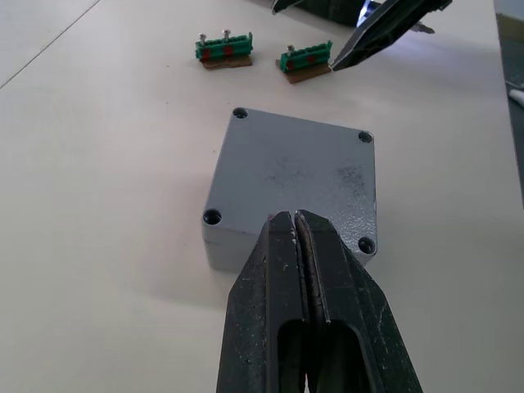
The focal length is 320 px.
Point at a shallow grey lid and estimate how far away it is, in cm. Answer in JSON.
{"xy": [300, 173], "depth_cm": 14.2}
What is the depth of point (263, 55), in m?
0.27
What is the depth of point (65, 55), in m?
0.24
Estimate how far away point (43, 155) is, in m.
0.19
